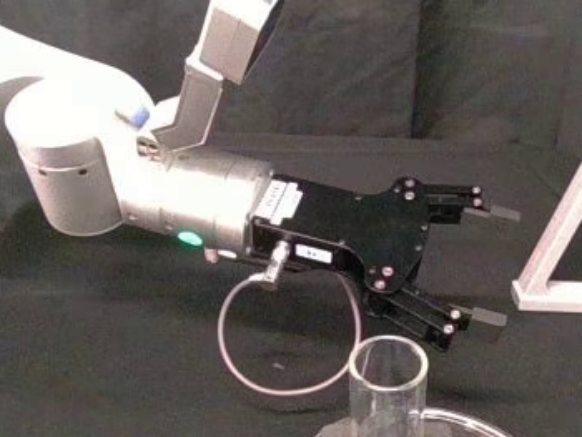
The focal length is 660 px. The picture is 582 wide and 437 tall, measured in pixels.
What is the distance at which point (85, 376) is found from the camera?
1.394 ft

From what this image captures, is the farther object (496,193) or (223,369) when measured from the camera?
(496,193)

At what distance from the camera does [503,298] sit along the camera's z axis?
0.51 meters

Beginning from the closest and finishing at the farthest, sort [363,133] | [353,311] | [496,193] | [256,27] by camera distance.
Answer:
1. [256,27]
2. [353,311]
3. [496,193]
4. [363,133]

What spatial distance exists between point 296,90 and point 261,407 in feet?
1.54

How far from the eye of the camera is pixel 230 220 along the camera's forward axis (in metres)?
0.37

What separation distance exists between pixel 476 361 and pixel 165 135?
0.26m

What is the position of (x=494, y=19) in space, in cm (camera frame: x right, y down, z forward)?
(23.6, -23.0, 74.7)

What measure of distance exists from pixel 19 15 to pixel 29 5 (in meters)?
0.02

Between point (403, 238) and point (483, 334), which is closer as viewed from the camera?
point (483, 334)

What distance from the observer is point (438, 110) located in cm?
81.1

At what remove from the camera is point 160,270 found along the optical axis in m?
0.53

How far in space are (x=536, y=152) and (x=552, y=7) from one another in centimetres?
16.8

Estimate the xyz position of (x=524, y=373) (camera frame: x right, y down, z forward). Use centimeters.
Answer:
(16.1, 10.7, 43.8)

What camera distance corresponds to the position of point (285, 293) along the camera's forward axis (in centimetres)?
50.6

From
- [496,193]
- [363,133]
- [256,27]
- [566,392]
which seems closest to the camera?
[256,27]

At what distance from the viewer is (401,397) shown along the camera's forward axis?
5.22 inches

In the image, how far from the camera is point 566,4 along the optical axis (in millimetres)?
729

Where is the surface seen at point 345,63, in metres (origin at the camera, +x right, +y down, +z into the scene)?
(0.064, -0.179, 0.766)

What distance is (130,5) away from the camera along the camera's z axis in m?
0.76

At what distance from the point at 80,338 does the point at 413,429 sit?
0.36 meters

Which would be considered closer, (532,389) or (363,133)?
(532,389)

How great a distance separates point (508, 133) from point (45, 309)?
1.924 feet
